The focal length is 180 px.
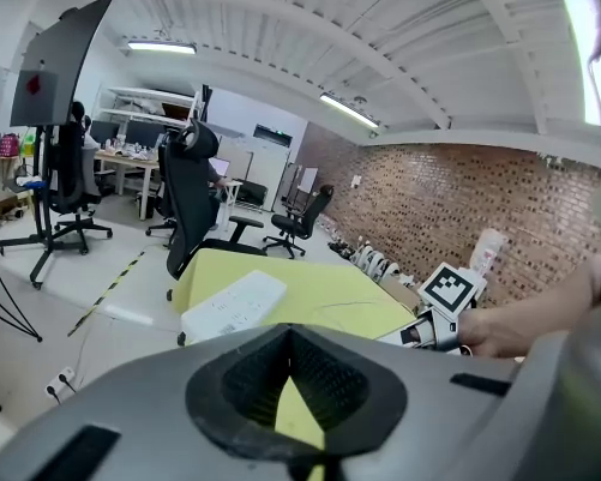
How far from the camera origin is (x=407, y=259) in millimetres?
2626

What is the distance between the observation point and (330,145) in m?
5.73

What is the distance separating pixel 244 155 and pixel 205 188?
3.83m

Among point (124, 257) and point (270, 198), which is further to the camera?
point (270, 198)

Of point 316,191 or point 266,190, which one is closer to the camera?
point 266,190

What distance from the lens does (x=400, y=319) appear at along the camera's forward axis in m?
0.47

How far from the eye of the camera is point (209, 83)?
261.8cm

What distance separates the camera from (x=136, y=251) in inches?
52.19

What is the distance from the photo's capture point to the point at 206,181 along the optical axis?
0.97 meters

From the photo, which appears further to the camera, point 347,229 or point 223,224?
point 347,229

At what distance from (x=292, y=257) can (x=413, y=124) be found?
11.166ft

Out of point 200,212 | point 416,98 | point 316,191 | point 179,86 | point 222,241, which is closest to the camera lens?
point 200,212

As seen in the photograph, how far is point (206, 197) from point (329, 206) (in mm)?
4351

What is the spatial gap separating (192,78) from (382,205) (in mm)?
4561

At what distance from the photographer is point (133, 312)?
2.733 feet

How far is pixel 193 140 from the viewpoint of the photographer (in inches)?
23.60

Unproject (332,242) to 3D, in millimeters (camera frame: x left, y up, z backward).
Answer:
(-735, -55, -4079)

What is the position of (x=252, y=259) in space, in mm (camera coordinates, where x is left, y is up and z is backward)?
(140, -57, -516)

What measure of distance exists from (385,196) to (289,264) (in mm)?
3307

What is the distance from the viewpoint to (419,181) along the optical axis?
2640 mm

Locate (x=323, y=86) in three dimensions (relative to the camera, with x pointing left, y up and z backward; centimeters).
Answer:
(-46.6, 284.3, -274.7)

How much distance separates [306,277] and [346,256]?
9.469 feet

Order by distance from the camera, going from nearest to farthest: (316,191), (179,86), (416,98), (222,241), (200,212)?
(200,212) → (222,241) → (416,98) → (179,86) → (316,191)
